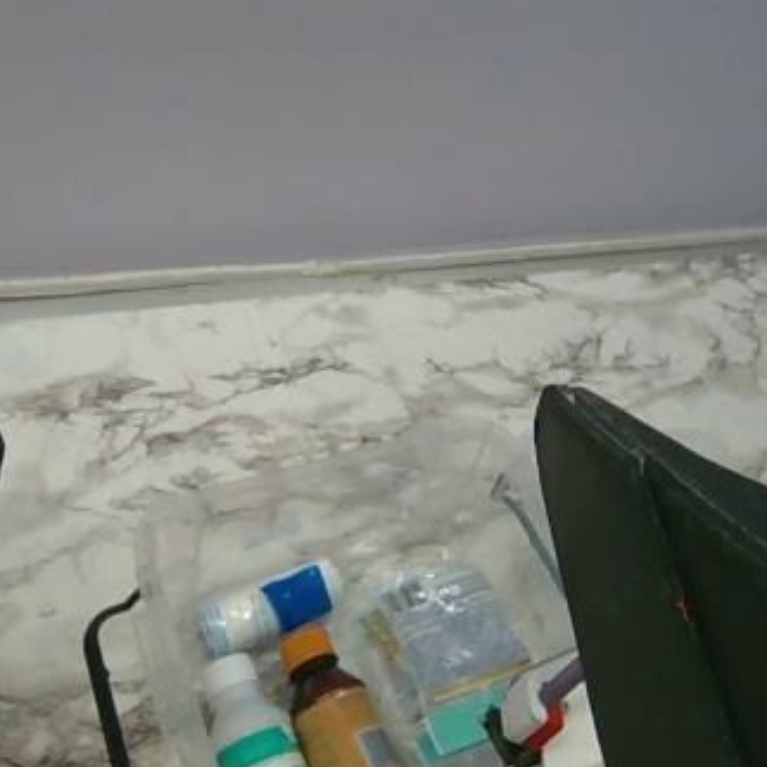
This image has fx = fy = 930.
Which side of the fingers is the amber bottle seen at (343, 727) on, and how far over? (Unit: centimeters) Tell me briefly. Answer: About 2.4 centimeters right, I think.
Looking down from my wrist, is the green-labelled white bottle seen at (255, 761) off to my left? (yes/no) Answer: yes
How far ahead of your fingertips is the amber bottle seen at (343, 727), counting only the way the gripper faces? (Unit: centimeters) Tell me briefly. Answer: 5.0 centimeters forward.
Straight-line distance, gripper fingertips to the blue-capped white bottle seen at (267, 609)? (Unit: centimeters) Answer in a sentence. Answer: It's 40.2 centimeters.
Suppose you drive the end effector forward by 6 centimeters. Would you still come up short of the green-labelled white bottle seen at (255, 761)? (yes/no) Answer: no
